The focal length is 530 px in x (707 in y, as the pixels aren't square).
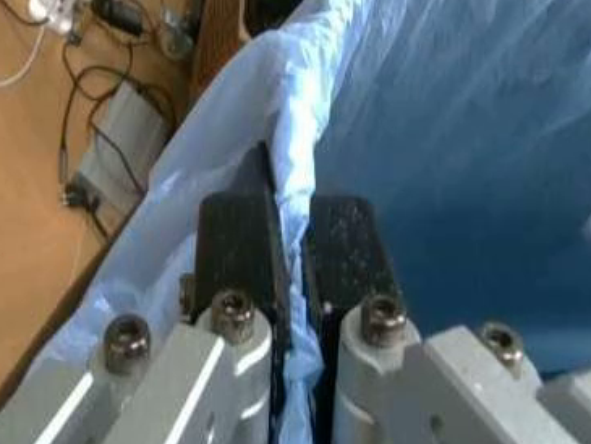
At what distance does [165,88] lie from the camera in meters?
1.302

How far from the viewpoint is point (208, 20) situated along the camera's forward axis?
1.245 metres

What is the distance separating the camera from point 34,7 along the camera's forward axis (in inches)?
42.84

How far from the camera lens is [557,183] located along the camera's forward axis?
225mm

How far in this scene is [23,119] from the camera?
3.222 ft

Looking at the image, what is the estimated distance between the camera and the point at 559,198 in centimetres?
22.7

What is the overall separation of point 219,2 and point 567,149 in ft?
3.604

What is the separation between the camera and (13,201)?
2.971ft

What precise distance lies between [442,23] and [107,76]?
3.716ft

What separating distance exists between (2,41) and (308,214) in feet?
3.717

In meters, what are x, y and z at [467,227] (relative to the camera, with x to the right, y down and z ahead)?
(0.075, 0.001, 0.240)

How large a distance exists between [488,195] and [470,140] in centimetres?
2.2

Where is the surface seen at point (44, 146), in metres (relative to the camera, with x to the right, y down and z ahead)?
(-0.504, -0.113, 0.995)

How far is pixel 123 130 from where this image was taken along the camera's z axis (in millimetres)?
1095

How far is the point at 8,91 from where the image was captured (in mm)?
981

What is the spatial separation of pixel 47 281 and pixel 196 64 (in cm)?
54.2

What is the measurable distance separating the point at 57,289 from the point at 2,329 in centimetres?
11.2

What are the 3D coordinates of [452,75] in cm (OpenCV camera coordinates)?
(5.9, -4.2, 20.4)
